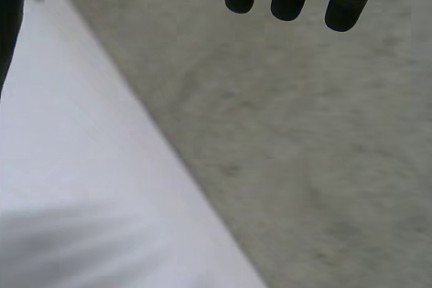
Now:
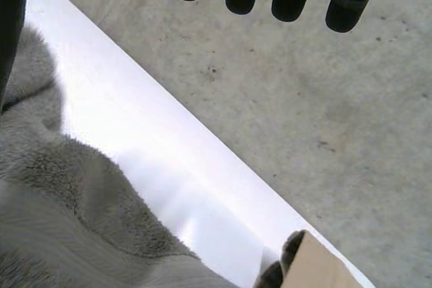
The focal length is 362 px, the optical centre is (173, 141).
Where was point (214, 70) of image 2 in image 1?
[233, 168]
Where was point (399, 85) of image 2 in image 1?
[398, 216]
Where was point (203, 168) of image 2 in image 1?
[208, 251]
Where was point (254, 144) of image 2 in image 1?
[258, 242]
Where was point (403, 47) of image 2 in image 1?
[403, 183]
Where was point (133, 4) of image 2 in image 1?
[176, 98]
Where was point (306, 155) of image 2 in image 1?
[304, 264]
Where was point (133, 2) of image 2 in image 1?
[177, 96]
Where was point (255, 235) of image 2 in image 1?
out of view
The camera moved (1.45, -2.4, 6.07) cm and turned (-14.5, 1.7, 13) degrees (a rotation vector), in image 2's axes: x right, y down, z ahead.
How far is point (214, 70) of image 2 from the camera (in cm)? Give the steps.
Match in image 1: (233, 168)
Lens distortion: small
Without the rotation = (233, 168) rotated by (14.5, -1.7, -13) degrees = (217, 63)
Shift in y = 63 - 70 = -7 px, too small to triangulate
Depth ~ 57.8 cm
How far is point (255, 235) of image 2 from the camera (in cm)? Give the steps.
Match in image 1: out of view, so can't triangulate
Depth ~ 42.6 cm
